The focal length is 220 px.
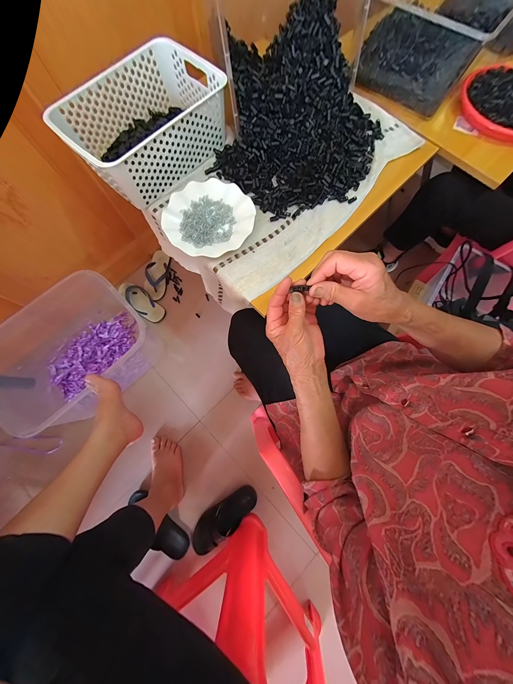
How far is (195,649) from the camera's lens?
349mm

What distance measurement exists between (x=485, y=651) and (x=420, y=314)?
27.8 centimetres

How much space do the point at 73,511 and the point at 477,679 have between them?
1.683 ft

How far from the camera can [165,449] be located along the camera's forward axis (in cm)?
80.7

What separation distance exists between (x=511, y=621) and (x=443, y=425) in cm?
15.9

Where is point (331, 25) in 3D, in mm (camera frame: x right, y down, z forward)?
(151, -640, 455)

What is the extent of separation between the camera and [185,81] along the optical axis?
1.634 feet

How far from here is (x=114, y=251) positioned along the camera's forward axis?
0.894 meters

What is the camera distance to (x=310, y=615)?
64.9 cm

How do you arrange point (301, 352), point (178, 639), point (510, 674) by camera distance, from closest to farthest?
point (510, 674) → point (301, 352) → point (178, 639)

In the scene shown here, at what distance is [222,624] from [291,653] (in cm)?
38.8

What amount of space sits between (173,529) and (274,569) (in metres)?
0.339

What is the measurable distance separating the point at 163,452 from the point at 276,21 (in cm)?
131.4

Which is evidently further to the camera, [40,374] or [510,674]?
[40,374]

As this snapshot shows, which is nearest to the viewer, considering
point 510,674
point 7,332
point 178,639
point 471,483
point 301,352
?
point 510,674

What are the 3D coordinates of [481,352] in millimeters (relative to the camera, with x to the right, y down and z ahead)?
(315, 15, 314)

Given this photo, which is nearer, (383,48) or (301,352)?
(301,352)

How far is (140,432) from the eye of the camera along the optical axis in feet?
1.958

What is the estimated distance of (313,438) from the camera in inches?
13.30

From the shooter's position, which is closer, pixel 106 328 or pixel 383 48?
pixel 383 48

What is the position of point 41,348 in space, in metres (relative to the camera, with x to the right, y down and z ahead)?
(-0.832, 0.025, 0.872)

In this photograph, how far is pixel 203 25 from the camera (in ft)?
1.845

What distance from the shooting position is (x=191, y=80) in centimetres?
48.7
